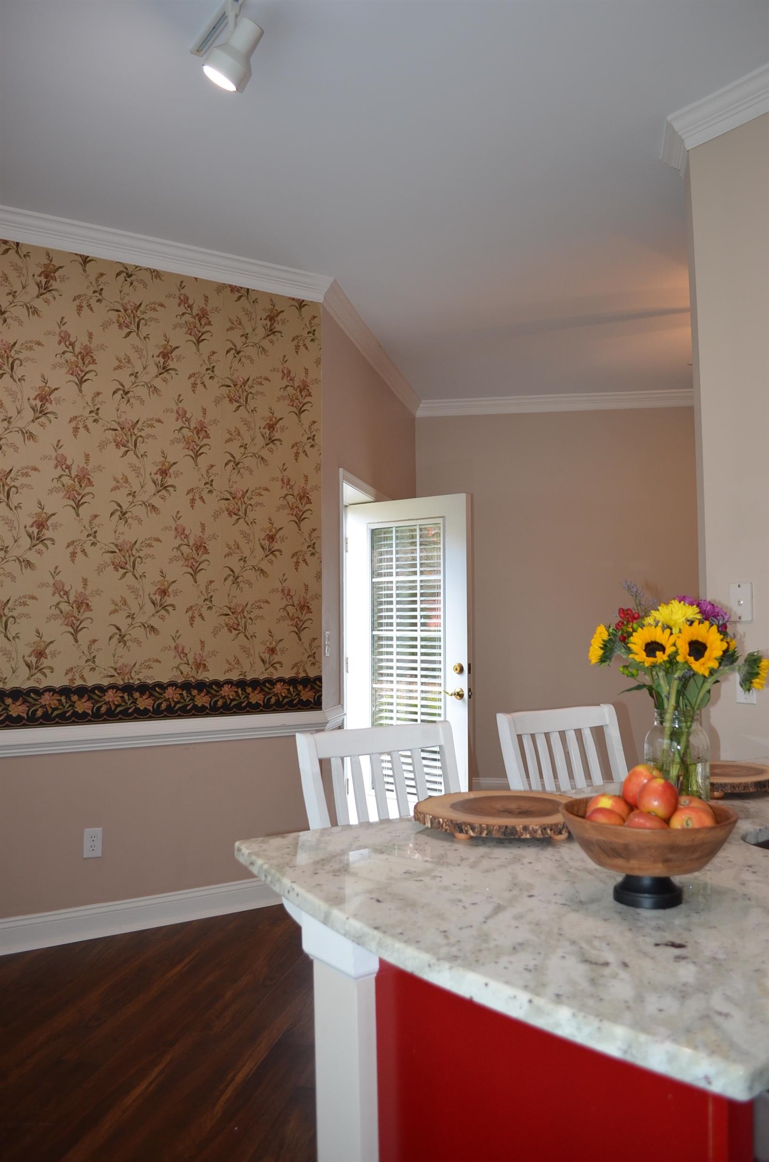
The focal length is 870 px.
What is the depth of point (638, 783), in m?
1.302
